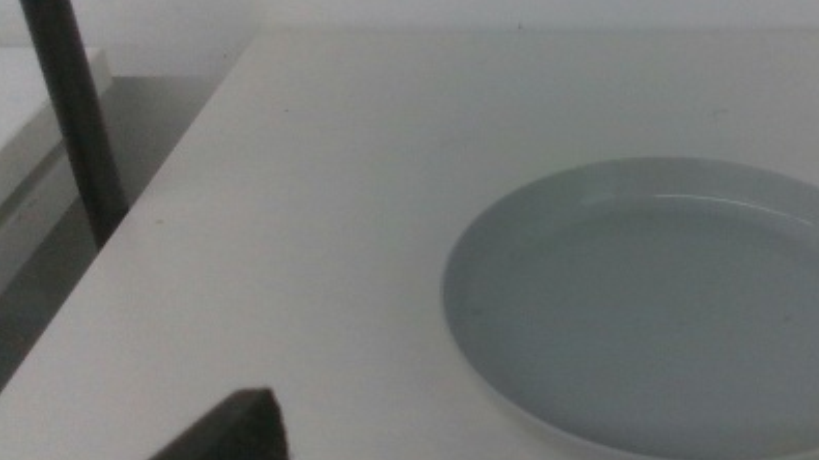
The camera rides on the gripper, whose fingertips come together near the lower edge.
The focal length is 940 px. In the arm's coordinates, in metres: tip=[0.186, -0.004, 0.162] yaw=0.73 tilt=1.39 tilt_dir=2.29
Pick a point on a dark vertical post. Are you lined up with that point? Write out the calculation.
Dark vertical post: at (50, 27)
Going straight down, the gripper lands: below the image
Offset right in the image ≈ -0.206 m
Offset up in the image ≈ 0.287 m
Image right, in the arm's axes = (cos(yaw), sin(yaw)) = (cos(0.73), sin(0.73)) = (0.745, 0.667)
Image up, in the arm's axes = (-sin(yaw), cos(yaw)) = (-0.667, 0.745)
Move = offset right × image right + offset up × image up = -0.206 × (0.745, 0.667) + 0.287 × (-0.667, 0.745) = (-0.345, 0.076) m
Goal = tip + move = (0.186, -0.004) + (-0.345, 0.076) = (-0.159, 0.072) m
Distance to move = √((-0.345)² + 0.076²) = 0.353 m
Lined up (within 0.02 m)? 0.353 ≥ 0.02, so no
